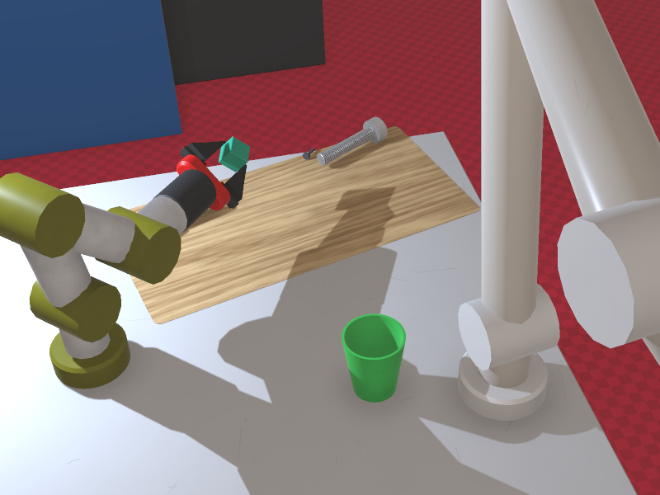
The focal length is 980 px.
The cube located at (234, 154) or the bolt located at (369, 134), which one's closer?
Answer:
cube
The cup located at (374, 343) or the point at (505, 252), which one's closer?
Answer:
point at (505, 252)
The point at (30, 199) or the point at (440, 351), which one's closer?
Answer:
point at (30, 199)
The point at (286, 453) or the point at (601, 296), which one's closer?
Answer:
point at (601, 296)
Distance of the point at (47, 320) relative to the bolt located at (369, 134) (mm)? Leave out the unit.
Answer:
606
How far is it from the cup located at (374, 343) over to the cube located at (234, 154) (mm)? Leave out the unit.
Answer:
334
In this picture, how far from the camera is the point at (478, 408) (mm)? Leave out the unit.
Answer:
1103
